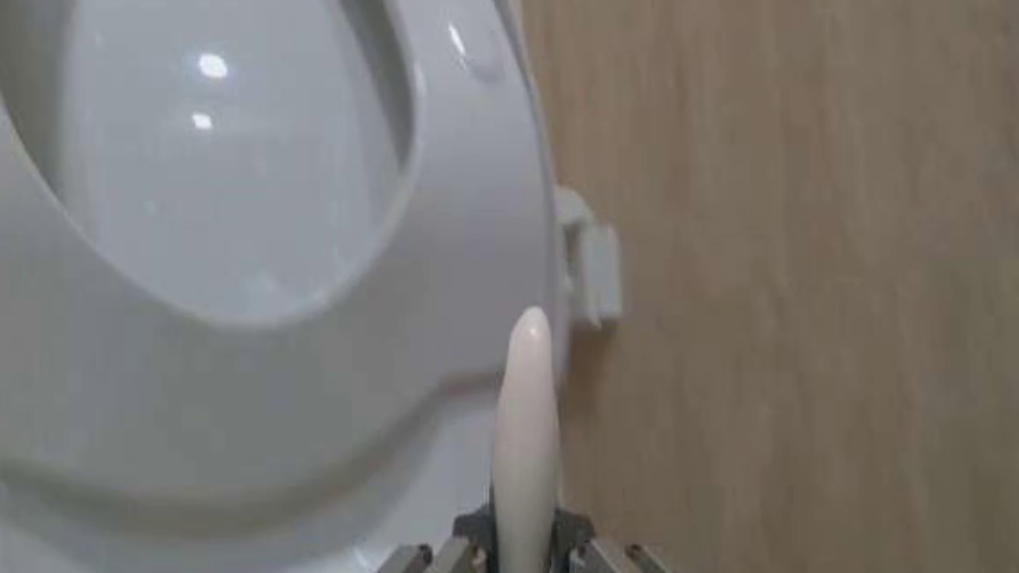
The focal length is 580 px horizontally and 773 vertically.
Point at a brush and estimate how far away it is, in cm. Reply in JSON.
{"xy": [527, 442], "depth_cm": 17.9}
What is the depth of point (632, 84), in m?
0.724
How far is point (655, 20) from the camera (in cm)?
68.8
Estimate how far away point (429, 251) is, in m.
0.344
